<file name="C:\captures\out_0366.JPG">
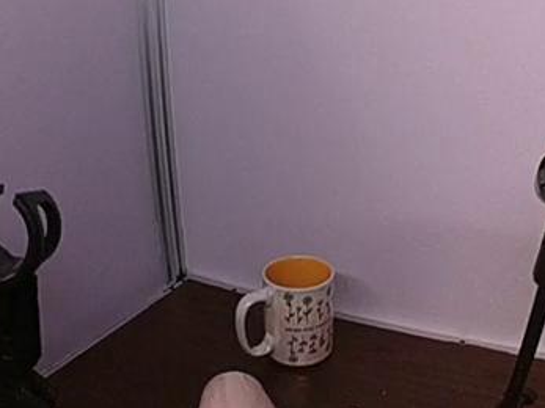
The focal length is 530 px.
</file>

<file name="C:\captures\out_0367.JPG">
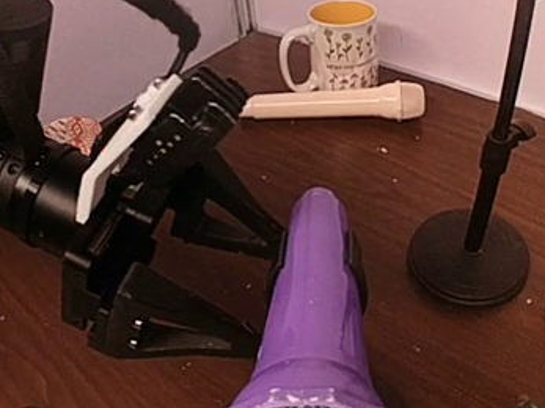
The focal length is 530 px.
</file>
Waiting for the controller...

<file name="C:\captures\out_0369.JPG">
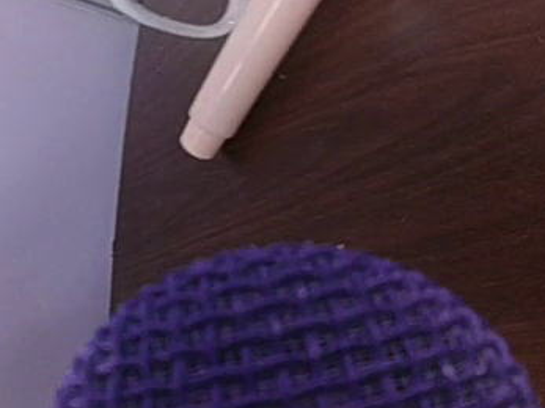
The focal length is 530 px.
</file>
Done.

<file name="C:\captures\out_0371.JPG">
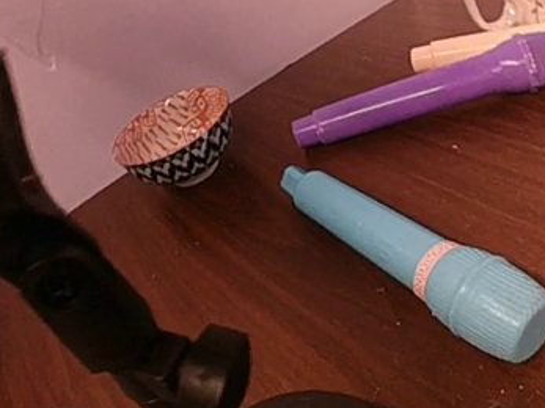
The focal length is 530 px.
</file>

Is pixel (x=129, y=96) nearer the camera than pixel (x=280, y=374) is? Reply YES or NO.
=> NO
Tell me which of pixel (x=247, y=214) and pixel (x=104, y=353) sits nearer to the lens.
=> pixel (x=104, y=353)
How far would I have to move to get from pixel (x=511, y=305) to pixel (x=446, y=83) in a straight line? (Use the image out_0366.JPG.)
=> 30.6 centimetres
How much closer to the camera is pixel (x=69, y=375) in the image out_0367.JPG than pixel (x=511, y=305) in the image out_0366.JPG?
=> 23.7 centimetres
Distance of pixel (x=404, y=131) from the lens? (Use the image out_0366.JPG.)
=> 65.7 centimetres
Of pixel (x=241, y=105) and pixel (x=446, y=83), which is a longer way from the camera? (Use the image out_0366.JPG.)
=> pixel (x=241, y=105)
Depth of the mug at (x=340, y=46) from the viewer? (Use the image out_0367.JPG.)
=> 61.4 centimetres
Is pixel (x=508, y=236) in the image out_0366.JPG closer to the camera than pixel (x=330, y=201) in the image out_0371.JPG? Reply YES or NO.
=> NO
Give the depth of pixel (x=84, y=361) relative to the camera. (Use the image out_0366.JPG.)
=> 66.6 centimetres
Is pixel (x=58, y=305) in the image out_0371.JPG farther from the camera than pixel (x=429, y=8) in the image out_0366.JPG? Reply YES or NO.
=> NO
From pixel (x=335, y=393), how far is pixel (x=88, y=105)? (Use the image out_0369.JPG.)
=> 50.9 centimetres
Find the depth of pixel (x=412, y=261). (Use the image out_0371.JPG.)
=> 27.5 centimetres
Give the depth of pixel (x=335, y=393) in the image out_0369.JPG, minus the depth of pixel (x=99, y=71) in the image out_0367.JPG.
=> -67.2 centimetres
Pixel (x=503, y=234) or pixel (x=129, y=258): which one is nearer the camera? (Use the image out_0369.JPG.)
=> pixel (x=503, y=234)
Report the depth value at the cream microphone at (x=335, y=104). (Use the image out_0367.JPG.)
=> 63.6 centimetres
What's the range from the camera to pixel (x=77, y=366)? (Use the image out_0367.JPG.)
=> 42.9 centimetres
